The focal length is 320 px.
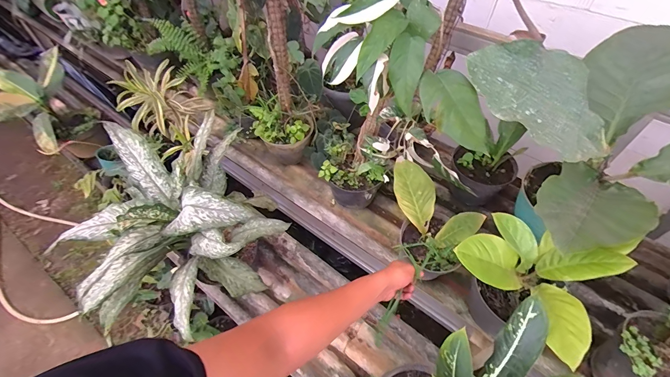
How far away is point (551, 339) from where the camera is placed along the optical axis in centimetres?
49.6

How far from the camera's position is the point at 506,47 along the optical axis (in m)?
0.561

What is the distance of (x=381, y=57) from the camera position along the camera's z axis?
0.598m

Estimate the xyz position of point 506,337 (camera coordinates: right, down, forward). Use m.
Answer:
(0.287, 0.248, 0.526)

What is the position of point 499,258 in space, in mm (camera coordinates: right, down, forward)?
(294, 125, 564)

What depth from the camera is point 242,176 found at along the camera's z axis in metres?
1.607

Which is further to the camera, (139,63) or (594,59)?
(139,63)

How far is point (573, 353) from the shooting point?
476 mm

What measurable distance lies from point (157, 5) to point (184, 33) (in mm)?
259

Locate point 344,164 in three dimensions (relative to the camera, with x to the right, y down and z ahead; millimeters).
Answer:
(26, -69, 912)

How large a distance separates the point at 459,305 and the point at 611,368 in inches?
11.53

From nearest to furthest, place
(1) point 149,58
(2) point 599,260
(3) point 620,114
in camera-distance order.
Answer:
(2) point 599,260
(3) point 620,114
(1) point 149,58

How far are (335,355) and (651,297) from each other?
0.857 m

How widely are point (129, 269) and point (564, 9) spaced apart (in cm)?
144.0

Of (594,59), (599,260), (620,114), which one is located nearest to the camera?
(599,260)

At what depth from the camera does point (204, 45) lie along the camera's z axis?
1115 mm

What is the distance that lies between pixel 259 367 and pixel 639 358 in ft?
2.194

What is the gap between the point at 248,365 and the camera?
39.3 cm

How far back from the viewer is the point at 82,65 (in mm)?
1763

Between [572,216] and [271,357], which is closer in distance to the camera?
[271,357]

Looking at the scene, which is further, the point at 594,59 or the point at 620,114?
the point at 594,59

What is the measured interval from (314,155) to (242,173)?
0.729 meters

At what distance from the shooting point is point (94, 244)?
1806 mm
